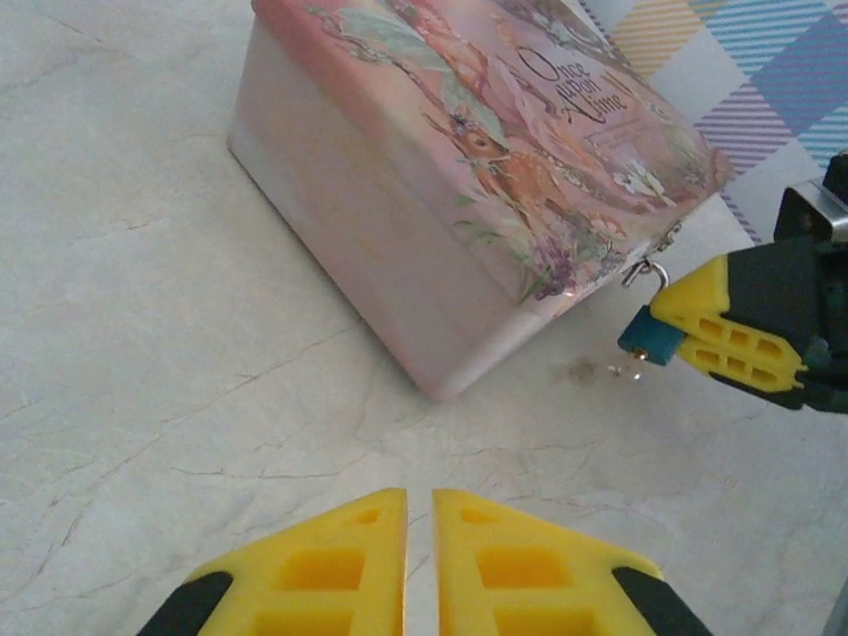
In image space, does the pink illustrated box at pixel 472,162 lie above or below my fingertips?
The pink illustrated box at pixel 472,162 appears above the fingertips in the picture.
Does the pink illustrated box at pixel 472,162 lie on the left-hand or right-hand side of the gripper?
That's right.
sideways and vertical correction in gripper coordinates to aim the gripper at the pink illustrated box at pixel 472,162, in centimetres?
The gripper should go 2.0 centimetres right and 4.0 centimetres up.
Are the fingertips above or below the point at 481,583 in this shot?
The fingertips appear above the point at 481,583 in the shot.
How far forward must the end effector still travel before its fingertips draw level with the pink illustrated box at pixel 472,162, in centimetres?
Roughly 13.1 centimetres ahead of the tips.
